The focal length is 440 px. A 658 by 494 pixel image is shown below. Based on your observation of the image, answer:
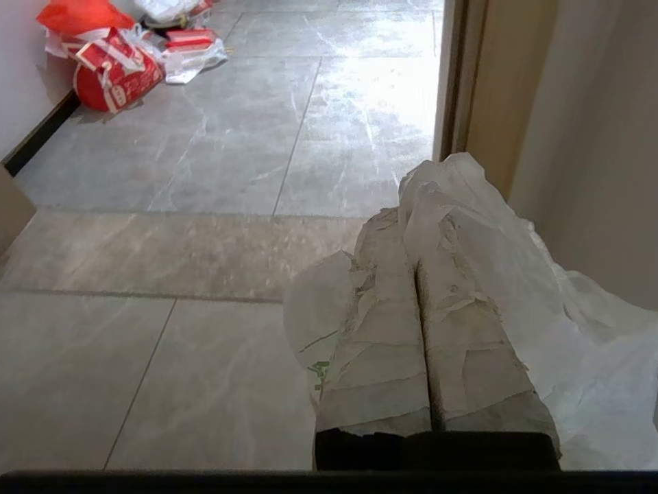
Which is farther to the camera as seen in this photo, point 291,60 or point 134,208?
point 291,60

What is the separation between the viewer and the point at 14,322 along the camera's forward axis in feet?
3.14

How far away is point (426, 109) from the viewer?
1.34 metres

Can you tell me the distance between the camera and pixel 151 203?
116.4 centimetres

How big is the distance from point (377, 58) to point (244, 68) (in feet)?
1.55

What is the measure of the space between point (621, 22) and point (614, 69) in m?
0.04

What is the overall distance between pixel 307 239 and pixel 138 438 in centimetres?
50.6

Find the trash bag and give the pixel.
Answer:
[582,357]

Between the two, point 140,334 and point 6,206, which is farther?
point 6,206

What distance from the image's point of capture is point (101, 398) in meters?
0.82

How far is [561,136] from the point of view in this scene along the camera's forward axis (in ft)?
1.77

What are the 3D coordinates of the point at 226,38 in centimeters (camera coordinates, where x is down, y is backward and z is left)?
(-81.4, -177.9, 39.7)

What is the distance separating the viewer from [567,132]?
20.82 inches

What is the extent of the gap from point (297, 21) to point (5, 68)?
1.03 m

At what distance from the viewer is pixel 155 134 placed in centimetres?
136.9

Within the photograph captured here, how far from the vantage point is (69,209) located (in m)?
1.18

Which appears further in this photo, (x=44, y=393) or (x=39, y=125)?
(x=39, y=125)

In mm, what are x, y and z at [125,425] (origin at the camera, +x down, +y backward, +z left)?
(304, -787, 345)
